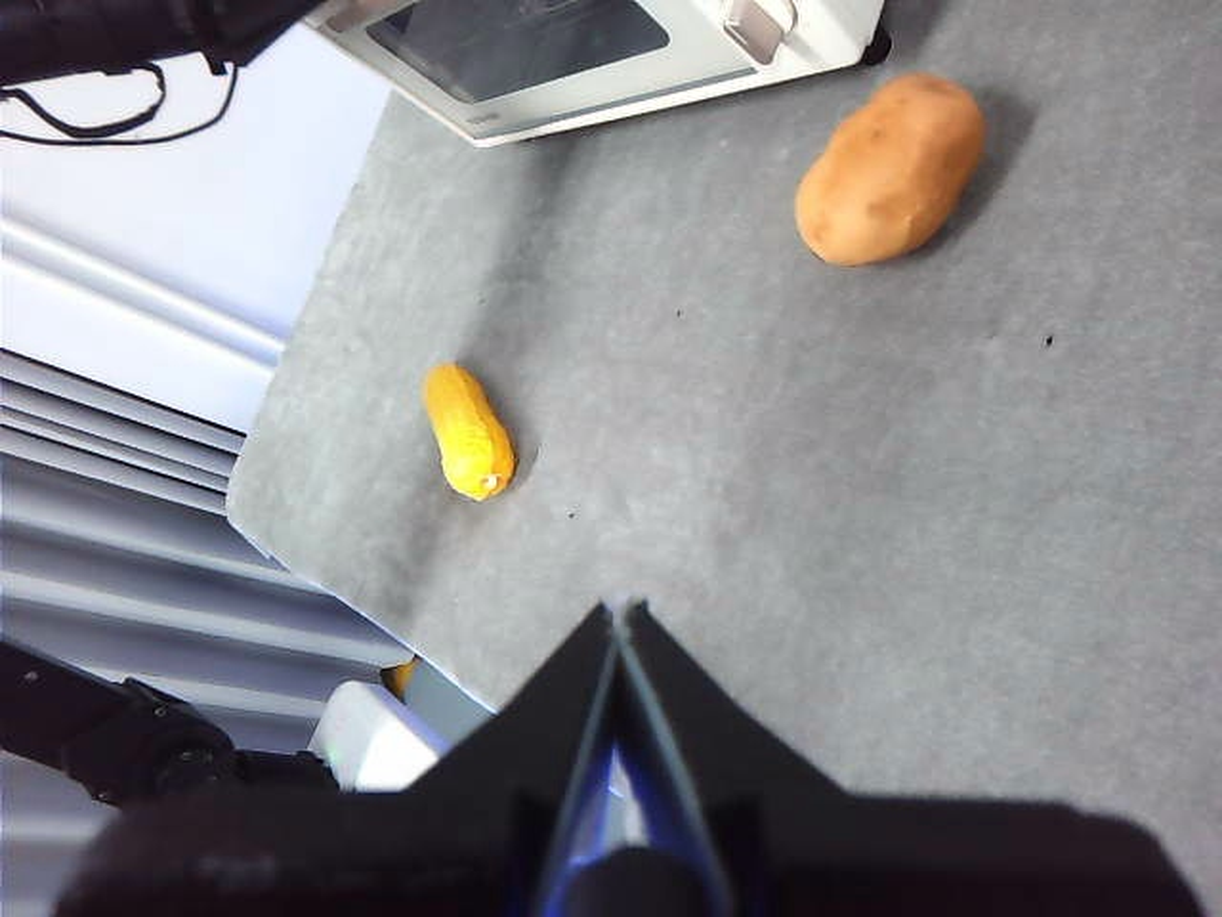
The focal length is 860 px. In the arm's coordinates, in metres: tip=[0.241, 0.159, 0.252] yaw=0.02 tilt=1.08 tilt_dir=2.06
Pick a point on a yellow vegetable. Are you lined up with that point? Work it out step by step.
Yellow vegetable: pixel (472, 440)
Spot straight below the gripper: (1078, 813)
Offset right in the picture ≈ -0.292 m
Offset up in the picture ≈ 0.242 m
Picture right, in the arm's axes = (cos(yaw), sin(yaw)) = (cos(0.02), sin(0.02)) = (1.000, 0.020)
Picture up, in the arm's axes = (-sin(yaw), cos(yaw)) = (-0.020, 1.000)
Move = offset right × picture right + offset up × picture up = -0.292 × (1.000, 0.020) + 0.242 × (-0.020, 1.000) = (-0.297, 0.236) m
Goal = tip + move = (0.241, 0.159) + (-0.297, 0.236) = (-0.056, 0.395) m
Distance to move = √((-0.297)² + 0.236²) = 0.379 m
Lined up (within 0.02 m)? 0.379 ≥ 0.02, so no
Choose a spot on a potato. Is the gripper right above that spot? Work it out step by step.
Potato: pixel (892, 170)
Spot straight below the gripper: (1078, 813)
Offset right in the picture ≈ 0.006 m, after correcting for the viewing angle (in raw pixels, the point is left of the landing spot)
Offset up in the picture ≈ 0.248 m
Picture right, in the arm's axes = (cos(yaw), sin(yaw)) = (cos(0.02), sin(0.02)) = (1.000, 0.020)
Picture up, in the arm's axes = (-sin(yaw), cos(yaw)) = (-0.020, 1.000)
Move = offset right × picture right + offset up × picture up = 0.006 × (1.000, 0.020) + 0.248 × (-0.020, 1.000) = (0.001, 0.248) m
Goal = tip + move = (0.241, 0.159) + (0.001, 0.248) = (0.242, 0.407) m
Distance to move = √(0.001² + 0.248²) = 0.248 m
Lined up (within 0.02 m)? 0.248 ≥ 0.02, so no
